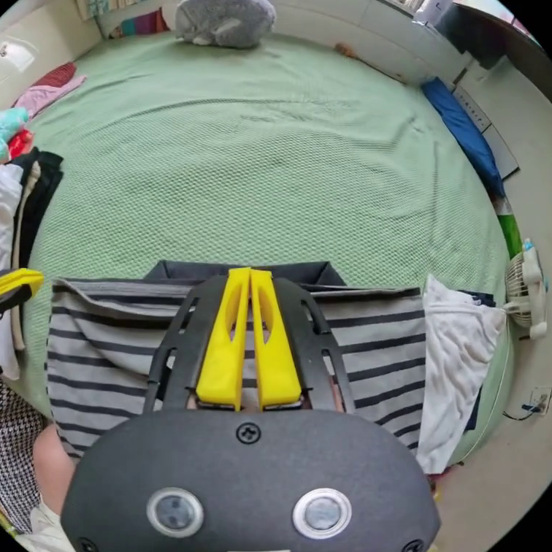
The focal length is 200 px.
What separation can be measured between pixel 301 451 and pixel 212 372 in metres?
0.039

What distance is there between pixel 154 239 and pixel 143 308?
94 mm

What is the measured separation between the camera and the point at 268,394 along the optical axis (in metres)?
0.060

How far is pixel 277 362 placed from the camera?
70mm

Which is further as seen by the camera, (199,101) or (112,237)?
(199,101)

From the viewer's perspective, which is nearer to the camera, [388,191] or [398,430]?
[398,430]

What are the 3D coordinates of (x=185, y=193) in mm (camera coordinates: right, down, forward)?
(-130, -122, 264)

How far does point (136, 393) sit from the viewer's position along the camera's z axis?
0.191m

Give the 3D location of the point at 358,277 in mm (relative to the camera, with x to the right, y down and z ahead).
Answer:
(113, 1, 269)

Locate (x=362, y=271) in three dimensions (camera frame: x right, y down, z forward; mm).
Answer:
(121, -6, 272)

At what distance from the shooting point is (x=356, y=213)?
0.298 meters

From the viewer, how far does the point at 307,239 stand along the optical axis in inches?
10.72

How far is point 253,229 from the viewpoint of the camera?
0.872ft

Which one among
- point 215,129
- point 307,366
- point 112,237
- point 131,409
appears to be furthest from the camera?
point 215,129

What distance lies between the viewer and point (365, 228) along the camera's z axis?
29.3cm

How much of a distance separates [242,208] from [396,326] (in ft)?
0.859

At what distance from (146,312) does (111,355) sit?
0.077 meters

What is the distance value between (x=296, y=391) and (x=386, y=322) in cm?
22.7

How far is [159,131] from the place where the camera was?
0.284 m

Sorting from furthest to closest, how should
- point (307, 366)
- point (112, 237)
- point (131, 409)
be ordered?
1. point (112, 237)
2. point (131, 409)
3. point (307, 366)

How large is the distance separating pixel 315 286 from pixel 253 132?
29.2 cm

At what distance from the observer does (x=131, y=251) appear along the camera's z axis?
233 millimetres

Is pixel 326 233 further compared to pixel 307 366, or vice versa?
pixel 326 233
